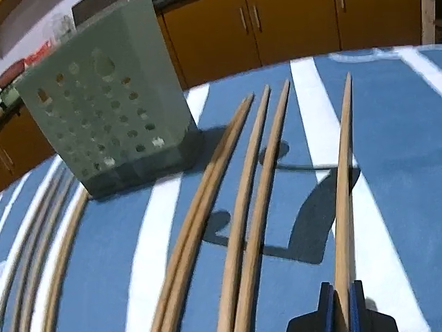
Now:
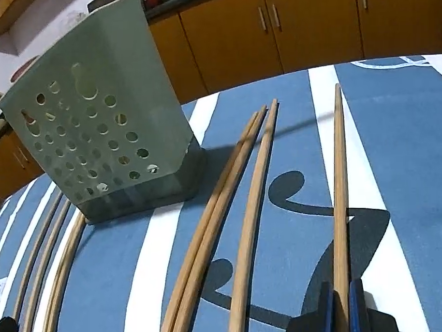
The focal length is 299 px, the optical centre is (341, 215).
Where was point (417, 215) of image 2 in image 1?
[384, 169]
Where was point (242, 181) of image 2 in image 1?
[236, 150]
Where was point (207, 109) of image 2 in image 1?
[200, 97]
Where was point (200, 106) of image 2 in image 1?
[193, 94]
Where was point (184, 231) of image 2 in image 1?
[185, 193]
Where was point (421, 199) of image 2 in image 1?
[387, 157]
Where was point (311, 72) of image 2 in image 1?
[292, 65]
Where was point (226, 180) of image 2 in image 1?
[222, 150]
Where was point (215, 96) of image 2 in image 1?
[207, 86]
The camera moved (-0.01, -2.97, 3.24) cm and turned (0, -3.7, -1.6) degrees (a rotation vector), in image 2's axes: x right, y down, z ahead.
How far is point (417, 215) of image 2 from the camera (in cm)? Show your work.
In image 1: (384, 169)
Lens distortion: small
Without the rotation = (384, 169) rotated by (0, 3.7, 1.6) degrees = (405, 170)
Disparity in y = 170 - 215 = -45 px
Pixels from centre = 170 - 215 = -45 px
Depth = (focal length · move down - pixels from centre · move ahead) / disparity = (299 · (-2.97) - (-45) · 3.24) / (-45) = (-888.03 - (-145.8)) / (-45) = -742.23 / (-45) = 16.5 cm
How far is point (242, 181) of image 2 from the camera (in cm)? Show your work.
In image 1: (236, 150)
Lens distortion: too large to triangulate
Estimated depth ≈ 19.8 cm
